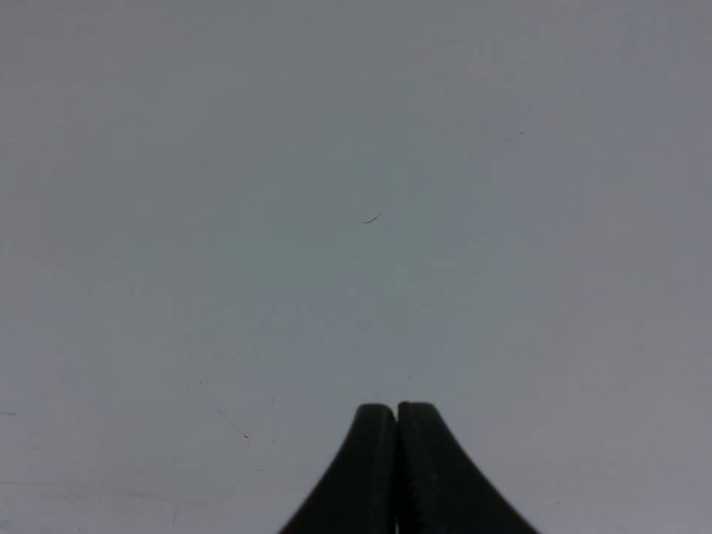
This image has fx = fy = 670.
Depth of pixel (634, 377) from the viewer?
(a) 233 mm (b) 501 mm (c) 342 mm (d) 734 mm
d
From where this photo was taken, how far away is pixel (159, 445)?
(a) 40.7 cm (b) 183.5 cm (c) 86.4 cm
c
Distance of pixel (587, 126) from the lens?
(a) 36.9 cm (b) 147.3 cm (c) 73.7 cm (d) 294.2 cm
c
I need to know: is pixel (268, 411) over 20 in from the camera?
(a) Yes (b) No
a
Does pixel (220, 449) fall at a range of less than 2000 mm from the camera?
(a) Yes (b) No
a
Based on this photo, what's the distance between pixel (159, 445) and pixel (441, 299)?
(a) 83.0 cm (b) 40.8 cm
b
